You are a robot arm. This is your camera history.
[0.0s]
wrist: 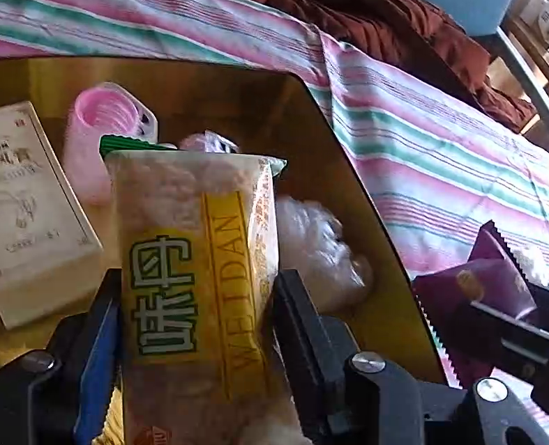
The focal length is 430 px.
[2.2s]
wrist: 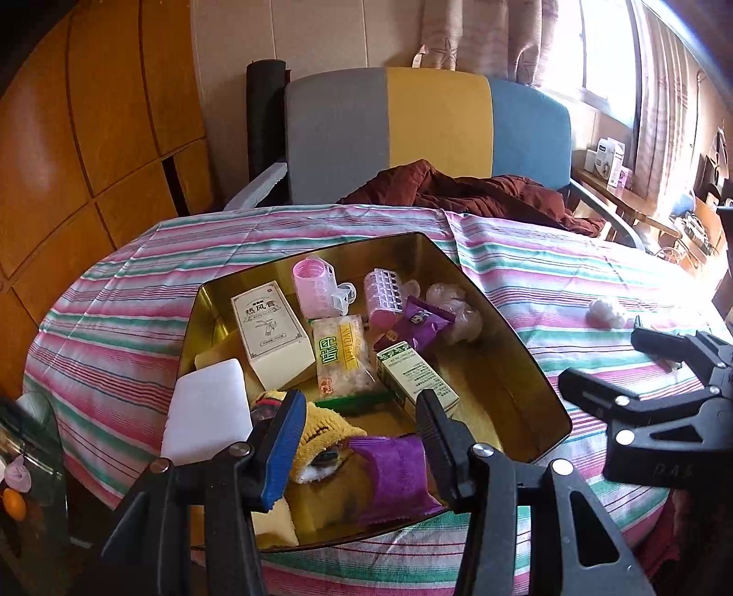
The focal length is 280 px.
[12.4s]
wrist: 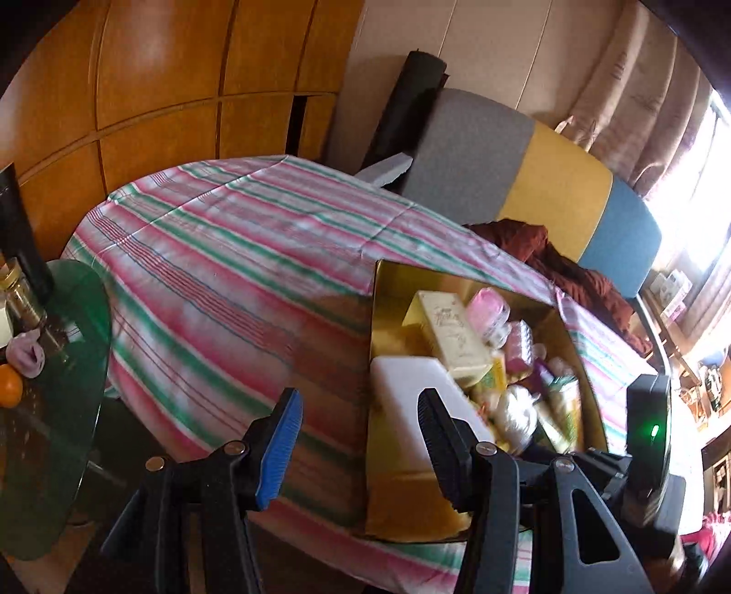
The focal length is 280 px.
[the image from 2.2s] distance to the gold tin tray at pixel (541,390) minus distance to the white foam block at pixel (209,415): 3.4 centimetres
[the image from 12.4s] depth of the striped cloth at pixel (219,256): 33.3 centimetres
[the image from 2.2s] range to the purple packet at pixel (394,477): 14.8 centimetres
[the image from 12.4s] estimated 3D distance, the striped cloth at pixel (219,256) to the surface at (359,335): 21.4 centimetres
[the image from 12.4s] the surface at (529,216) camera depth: 84.7 centimetres
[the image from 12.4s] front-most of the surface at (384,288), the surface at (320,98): the surface at (384,288)
